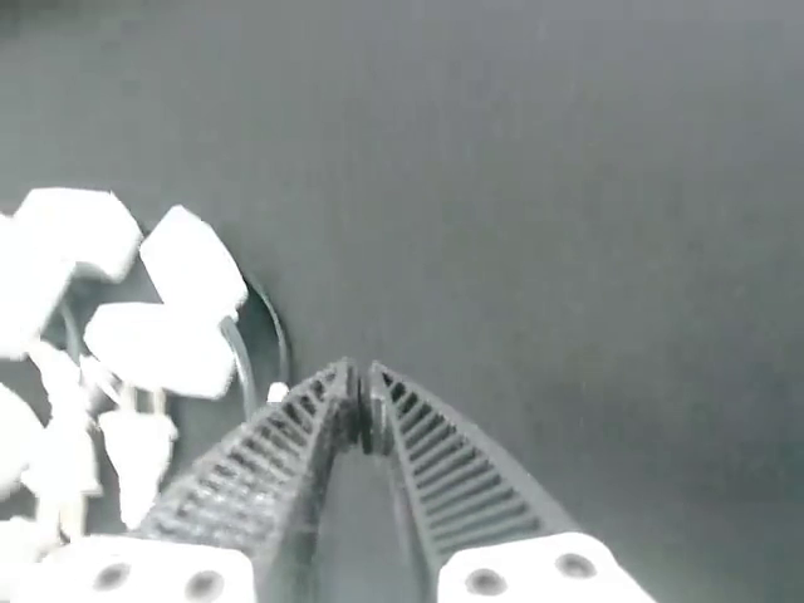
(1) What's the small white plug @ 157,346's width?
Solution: About 3.3 centimeters.
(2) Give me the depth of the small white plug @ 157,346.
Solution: About 21.9 centimeters.
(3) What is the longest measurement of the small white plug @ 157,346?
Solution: About 5.7 centimeters.
